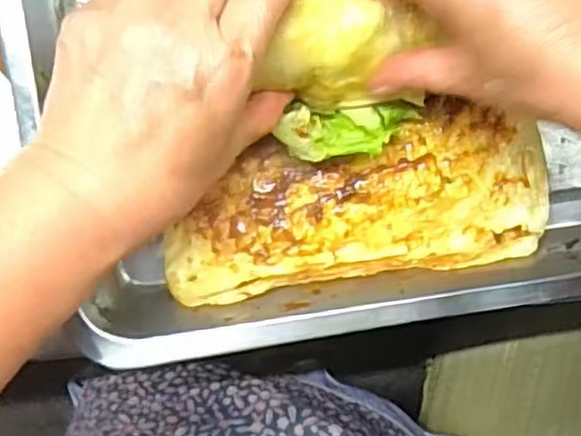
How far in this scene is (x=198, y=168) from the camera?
0.277 m

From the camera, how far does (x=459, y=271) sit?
342 mm

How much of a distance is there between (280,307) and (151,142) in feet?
0.379

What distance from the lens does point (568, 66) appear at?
24.1cm

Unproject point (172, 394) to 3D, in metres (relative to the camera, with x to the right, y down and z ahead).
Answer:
(-0.101, 0.152, 0.610)

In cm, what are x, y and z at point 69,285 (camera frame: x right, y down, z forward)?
(-7.9, 2.4, 25.6)

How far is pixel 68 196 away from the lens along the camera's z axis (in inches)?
10.01

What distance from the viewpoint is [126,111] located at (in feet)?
0.846

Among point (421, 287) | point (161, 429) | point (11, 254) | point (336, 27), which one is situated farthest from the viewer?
point (161, 429)

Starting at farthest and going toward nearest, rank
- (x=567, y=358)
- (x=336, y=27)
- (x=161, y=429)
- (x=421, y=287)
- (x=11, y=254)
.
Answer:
(x=567, y=358) → (x=161, y=429) → (x=421, y=287) → (x=336, y=27) → (x=11, y=254)

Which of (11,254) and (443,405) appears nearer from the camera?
(11,254)

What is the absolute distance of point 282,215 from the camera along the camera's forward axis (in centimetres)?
36.3

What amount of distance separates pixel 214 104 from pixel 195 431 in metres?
0.371

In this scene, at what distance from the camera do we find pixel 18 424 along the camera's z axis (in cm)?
128.2

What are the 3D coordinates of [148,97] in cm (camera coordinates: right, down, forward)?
(-5.2, -4.5, 25.6)

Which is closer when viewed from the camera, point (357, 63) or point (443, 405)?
point (357, 63)

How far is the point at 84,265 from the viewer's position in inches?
10.15

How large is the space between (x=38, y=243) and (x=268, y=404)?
37.2 centimetres

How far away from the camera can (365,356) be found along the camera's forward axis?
1113mm

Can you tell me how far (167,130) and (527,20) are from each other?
13.9 centimetres

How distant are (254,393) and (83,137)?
38.2 cm

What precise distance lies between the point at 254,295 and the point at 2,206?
129mm

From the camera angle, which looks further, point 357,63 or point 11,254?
point 357,63
